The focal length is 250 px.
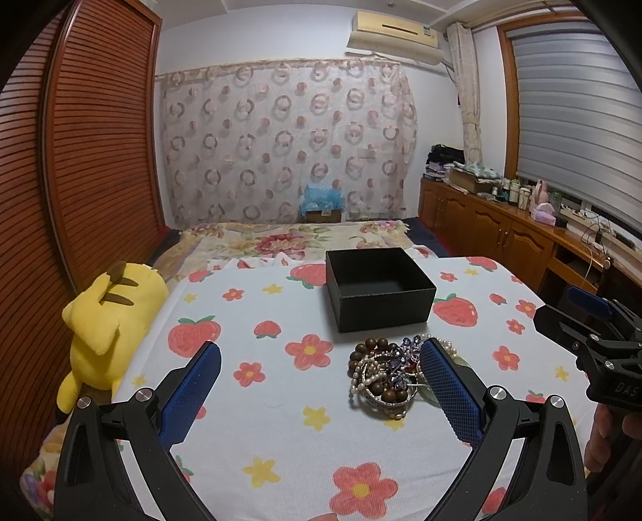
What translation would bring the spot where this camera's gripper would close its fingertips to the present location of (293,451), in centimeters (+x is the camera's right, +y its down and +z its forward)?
(-2.3, 12.1, 4.3)

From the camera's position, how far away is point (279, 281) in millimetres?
417

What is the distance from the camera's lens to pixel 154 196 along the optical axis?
1039 millimetres

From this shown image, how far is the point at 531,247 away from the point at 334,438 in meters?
1.467

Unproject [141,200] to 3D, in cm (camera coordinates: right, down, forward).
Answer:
(-86.3, -34.5, 91.8)

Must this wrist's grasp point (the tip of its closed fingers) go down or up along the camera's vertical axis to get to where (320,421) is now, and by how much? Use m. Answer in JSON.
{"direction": "down", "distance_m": 0.105}

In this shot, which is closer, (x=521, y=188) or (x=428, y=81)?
(x=521, y=188)

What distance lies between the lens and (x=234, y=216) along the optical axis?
2114mm

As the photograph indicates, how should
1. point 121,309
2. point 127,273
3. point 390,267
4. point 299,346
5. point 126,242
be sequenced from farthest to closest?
point 126,242
point 127,273
point 121,309
point 390,267
point 299,346

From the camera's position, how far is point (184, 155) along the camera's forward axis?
5.779 feet

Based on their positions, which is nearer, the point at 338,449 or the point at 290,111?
the point at 338,449

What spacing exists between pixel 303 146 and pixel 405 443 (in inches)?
84.85

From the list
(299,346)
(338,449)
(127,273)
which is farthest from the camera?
(127,273)

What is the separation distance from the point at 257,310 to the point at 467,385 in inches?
12.48

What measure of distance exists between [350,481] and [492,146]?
7.818 feet

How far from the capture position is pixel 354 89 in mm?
1698

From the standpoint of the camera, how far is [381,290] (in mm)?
390

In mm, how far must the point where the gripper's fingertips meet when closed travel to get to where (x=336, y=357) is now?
158

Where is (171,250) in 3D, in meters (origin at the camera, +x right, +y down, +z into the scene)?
(-0.724, -0.109, 1.035)

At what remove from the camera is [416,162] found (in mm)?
2080

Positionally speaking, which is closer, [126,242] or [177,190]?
[126,242]

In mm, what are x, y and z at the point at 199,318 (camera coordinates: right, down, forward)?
(-178, 68, 329)

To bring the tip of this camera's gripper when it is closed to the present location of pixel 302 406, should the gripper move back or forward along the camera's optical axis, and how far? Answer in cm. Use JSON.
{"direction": "forward", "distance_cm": 8.6}

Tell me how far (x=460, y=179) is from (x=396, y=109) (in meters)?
0.868

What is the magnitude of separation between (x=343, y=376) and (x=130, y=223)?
1.098 m

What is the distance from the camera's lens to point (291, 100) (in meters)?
1.703

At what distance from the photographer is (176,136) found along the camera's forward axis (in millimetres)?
1656
